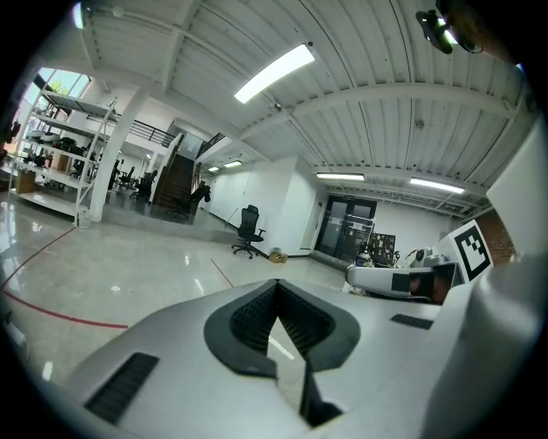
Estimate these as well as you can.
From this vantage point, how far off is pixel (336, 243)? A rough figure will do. 4.5 meters
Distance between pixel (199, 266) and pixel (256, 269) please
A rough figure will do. 1.0 meters
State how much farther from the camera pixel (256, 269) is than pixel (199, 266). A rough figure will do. 0.6 meters
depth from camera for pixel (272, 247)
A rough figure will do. 3.1 meters
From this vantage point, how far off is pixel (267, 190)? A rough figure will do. 3.6 meters
